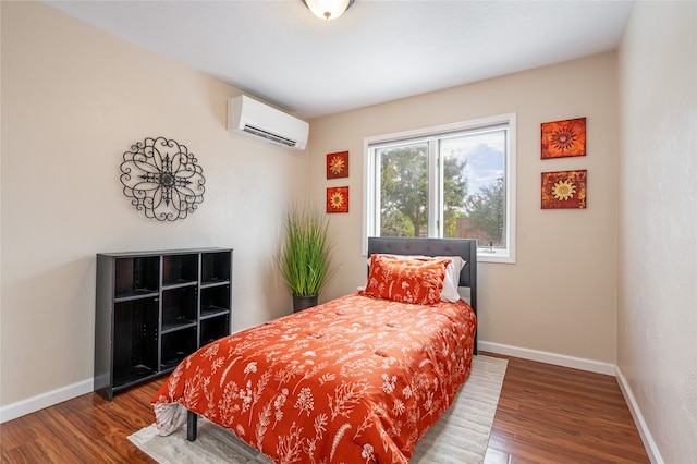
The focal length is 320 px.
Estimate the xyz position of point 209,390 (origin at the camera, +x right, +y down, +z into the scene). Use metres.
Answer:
(-0.67, 0.77, 1.57)

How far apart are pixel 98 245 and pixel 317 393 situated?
206 cm

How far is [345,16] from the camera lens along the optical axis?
219cm

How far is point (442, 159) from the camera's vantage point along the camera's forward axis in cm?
343

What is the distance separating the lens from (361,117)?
383 centimetres

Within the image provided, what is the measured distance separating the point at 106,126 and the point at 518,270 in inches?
139

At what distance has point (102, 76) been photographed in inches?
92.7

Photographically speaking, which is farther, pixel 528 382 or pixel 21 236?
pixel 528 382

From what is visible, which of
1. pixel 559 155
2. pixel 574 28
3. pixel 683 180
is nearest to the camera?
pixel 683 180

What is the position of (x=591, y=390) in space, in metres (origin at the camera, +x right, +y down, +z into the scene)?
(1.74, 1.13, 2.32)

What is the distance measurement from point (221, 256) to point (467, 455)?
2461mm

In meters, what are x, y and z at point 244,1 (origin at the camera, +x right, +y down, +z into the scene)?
(-0.66, -1.46, 2.06)

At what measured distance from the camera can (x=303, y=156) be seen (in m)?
4.20

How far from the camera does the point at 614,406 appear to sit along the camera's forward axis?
2.09 m

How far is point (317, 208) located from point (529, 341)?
8.88 feet

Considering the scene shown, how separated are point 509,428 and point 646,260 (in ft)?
3.95

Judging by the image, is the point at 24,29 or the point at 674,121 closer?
the point at 674,121

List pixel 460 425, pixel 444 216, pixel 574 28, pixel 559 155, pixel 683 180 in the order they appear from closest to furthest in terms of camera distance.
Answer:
pixel 683 180
pixel 460 425
pixel 574 28
pixel 559 155
pixel 444 216

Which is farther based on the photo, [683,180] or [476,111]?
[476,111]

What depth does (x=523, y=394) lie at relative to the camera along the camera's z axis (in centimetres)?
226

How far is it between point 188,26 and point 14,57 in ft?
3.37

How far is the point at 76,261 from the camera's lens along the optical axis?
2.23 metres

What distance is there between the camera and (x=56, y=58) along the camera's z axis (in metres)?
2.12
